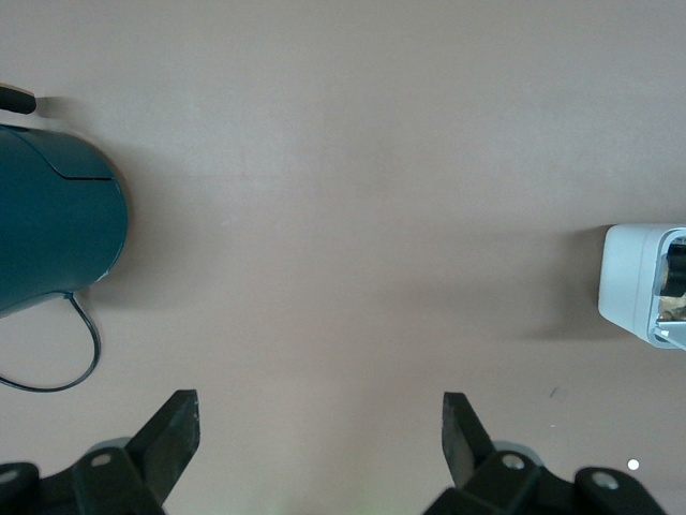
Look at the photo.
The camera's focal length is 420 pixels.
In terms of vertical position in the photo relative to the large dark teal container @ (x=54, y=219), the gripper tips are further down.
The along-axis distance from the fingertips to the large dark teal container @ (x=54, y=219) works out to 29 centimetres.
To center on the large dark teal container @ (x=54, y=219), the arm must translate left.
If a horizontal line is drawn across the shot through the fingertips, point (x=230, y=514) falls below it.
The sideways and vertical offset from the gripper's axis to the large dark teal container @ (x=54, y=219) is 31 centimetres left and 8 centimetres up.
